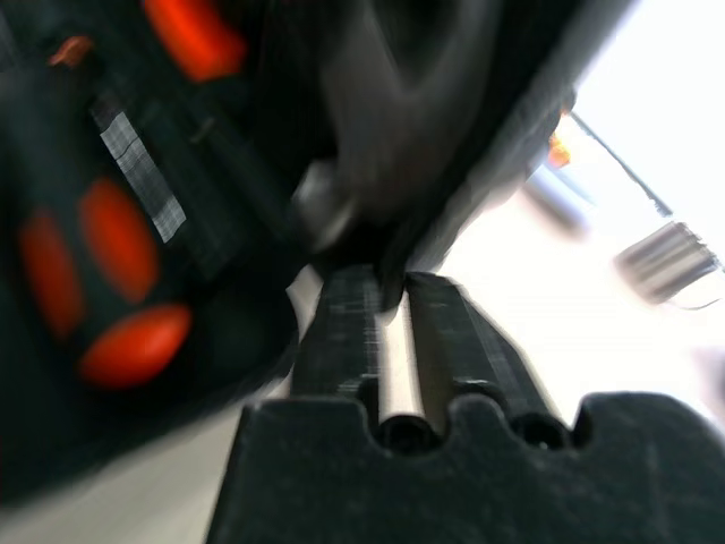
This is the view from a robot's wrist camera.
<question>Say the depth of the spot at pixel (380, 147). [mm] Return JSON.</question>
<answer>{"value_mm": 119}</answer>
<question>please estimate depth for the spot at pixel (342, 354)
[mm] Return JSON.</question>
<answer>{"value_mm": 74}</answer>
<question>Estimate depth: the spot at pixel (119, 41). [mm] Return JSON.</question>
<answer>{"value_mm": 149}</answer>
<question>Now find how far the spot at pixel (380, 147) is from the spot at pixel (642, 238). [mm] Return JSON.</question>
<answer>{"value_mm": 462}</answer>
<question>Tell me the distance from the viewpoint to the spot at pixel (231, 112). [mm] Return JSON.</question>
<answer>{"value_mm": 150}</answer>
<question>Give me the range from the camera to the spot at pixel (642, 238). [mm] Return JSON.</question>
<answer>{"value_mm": 476}</answer>
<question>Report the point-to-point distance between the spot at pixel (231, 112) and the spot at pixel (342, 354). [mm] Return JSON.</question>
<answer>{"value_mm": 109}</answer>
